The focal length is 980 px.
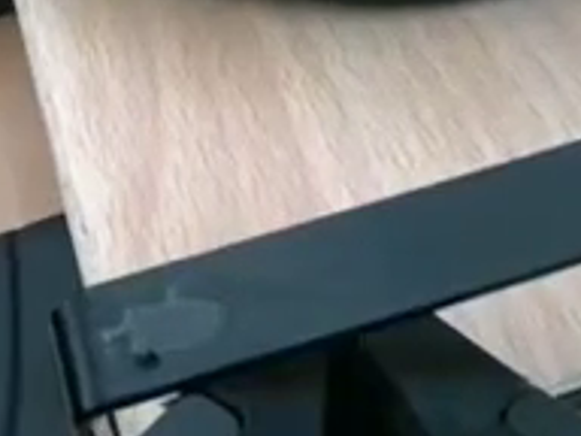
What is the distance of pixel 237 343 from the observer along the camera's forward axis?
81 millimetres

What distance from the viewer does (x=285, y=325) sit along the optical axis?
8.3 centimetres

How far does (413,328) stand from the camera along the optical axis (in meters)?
0.087

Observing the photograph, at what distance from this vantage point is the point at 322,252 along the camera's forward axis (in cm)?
9.0
